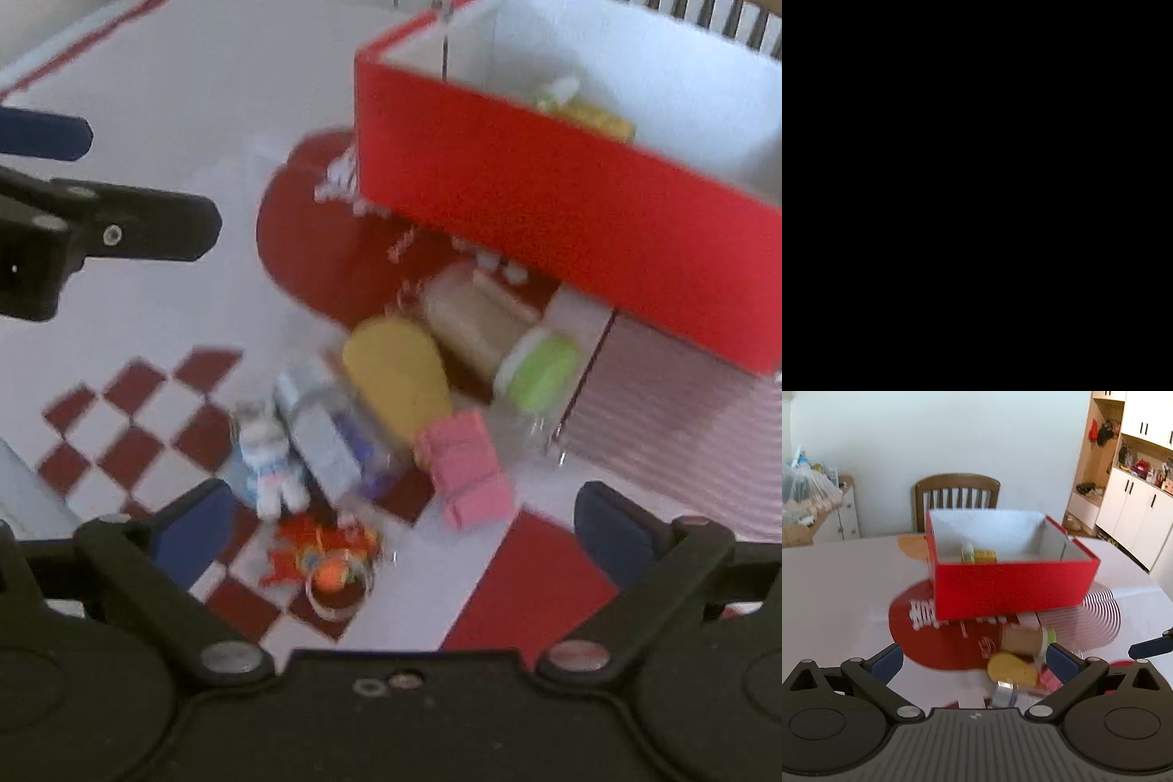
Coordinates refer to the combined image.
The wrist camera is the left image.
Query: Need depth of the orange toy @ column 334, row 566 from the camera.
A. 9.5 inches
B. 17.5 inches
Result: A
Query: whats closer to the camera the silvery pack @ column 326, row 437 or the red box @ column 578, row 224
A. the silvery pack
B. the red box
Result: A
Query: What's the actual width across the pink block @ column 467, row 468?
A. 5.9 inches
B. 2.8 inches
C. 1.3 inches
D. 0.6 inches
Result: C
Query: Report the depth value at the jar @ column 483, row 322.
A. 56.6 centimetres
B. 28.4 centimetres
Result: B
